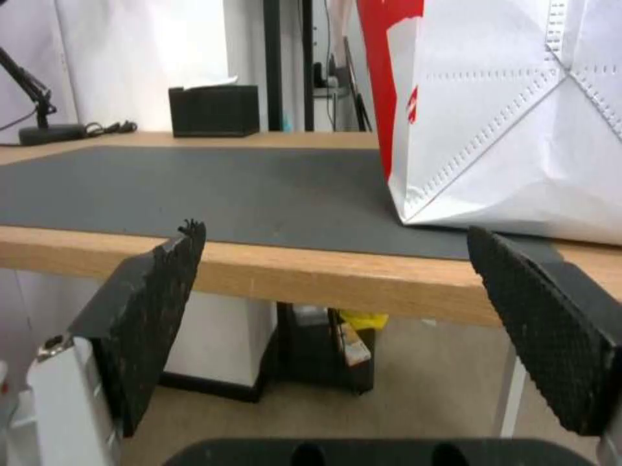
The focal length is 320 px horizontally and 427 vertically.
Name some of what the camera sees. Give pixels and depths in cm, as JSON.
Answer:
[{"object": "bag", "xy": [518, 130], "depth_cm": 22.1}]

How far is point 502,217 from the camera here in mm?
231

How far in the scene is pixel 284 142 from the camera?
684 mm

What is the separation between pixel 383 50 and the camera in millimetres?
265

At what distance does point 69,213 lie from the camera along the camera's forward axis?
33.5cm

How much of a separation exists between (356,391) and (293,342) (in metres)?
0.308

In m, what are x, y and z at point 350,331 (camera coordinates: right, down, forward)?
(0.153, 0.300, 1.294)

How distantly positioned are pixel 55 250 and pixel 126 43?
85.0 centimetres

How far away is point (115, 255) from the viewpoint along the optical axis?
0.864 ft

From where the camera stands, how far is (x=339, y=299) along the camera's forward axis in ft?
0.723

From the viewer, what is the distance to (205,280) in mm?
245

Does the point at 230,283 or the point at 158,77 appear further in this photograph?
the point at 158,77

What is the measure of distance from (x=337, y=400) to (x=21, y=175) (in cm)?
100.1

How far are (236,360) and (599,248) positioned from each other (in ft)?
3.710

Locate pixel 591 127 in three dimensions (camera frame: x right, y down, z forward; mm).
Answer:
(186, -53, 207)

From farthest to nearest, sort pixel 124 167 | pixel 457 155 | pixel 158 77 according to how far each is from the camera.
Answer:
pixel 158 77 → pixel 124 167 → pixel 457 155

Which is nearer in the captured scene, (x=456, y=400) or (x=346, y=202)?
(x=346, y=202)

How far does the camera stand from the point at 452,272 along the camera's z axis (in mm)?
206
